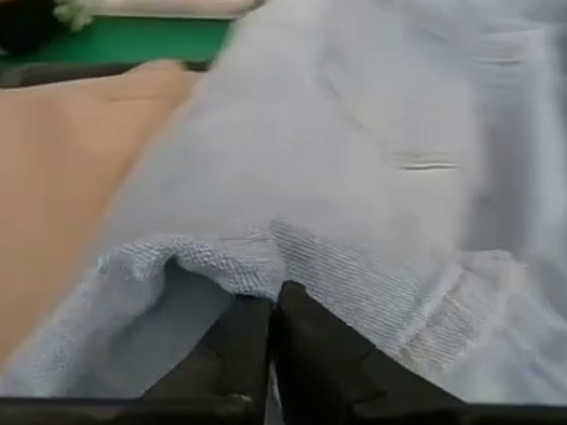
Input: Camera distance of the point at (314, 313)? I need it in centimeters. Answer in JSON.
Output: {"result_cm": 9.0}
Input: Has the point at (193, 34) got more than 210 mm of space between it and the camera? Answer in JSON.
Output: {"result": true}
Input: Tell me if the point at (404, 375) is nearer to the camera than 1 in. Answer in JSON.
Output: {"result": false}
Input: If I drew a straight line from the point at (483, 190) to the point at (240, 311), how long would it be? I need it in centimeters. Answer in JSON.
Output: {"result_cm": 18.6}
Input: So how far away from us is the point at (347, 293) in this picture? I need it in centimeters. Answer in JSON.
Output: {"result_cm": 13.0}
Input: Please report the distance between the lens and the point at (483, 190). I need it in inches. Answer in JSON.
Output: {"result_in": 9.5}
